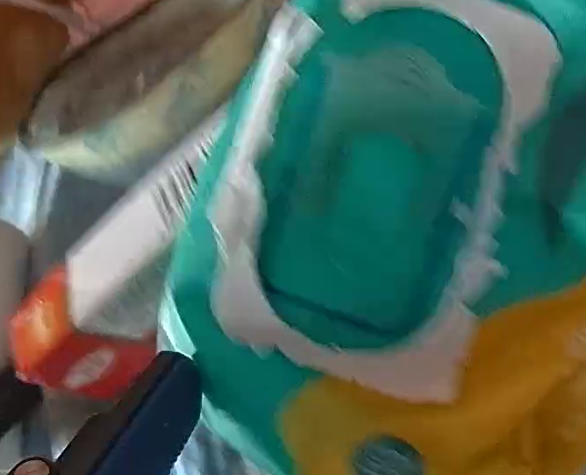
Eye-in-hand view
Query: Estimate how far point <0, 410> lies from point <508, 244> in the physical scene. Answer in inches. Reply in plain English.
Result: Close to 6.8 in.
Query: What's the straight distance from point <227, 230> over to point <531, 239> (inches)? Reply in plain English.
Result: They're about 2.2 in apart.
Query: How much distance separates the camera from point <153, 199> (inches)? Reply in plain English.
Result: 5.7 in or so.
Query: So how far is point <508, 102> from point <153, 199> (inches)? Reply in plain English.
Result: That's roughly 3.7 in.
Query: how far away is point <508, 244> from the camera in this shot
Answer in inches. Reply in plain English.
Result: Point <508, 244> sits about 3.6 in away.
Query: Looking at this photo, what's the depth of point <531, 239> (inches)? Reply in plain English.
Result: Roughly 3.5 in.
